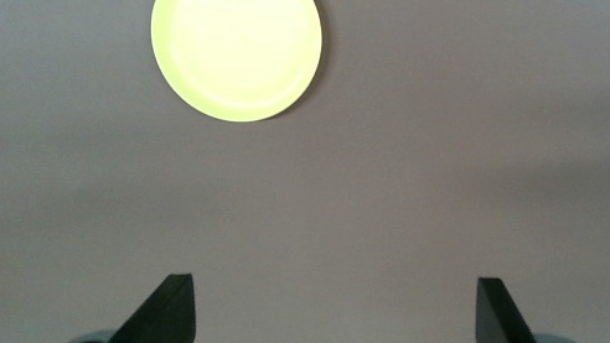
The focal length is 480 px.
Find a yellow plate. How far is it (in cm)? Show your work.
Location: (236, 21)
Opposite edges: (151, 34), (321, 34)
Apparent span = 321 - 151 = 170 px
Physical span ≈ 18.5 cm
Distance = focal length · physical span / apparent span = 480 · 18.5 / 170 = 52.2 cm
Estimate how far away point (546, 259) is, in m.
0.56
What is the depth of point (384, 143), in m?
0.54
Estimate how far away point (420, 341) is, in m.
0.59
